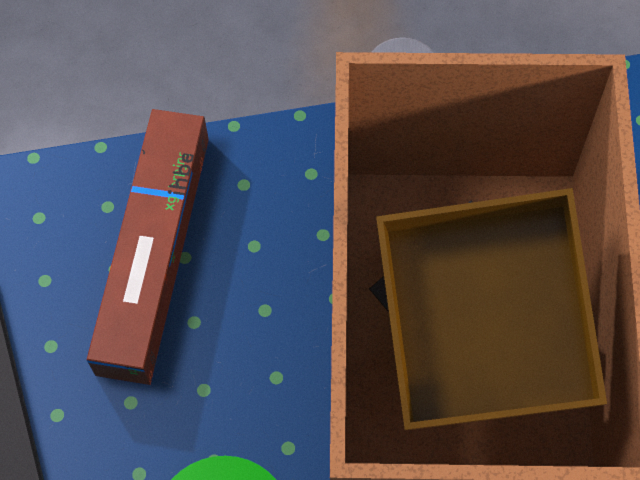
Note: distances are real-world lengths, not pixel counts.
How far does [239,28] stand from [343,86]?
46.02 inches

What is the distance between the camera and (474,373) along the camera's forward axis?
84.1 centimetres

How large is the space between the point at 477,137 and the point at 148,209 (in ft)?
0.849

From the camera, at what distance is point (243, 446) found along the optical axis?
94.7cm

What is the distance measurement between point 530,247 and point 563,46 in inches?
47.58

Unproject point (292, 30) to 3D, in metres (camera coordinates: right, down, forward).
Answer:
(-0.043, -0.330, 2.012)

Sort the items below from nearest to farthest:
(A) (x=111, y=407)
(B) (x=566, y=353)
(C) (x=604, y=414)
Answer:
1. (B) (x=566, y=353)
2. (C) (x=604, y=414)
3. (A) (x=111, y=407)

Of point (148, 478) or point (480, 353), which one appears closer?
point (480, 353)

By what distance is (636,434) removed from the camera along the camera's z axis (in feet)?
2.621

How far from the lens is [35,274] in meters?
1.007

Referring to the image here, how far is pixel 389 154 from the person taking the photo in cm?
100.5

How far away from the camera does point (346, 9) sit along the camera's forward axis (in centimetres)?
202.7

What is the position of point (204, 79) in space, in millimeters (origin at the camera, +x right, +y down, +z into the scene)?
(-179, -248, 1977)

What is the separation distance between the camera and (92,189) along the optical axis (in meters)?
1.038

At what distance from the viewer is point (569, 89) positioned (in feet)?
2.990

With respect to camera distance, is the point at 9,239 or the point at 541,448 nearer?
the point at 541,448

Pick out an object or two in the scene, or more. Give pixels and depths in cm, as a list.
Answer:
- tray (490, 310): 84.6 cm

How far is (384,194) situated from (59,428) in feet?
1.026
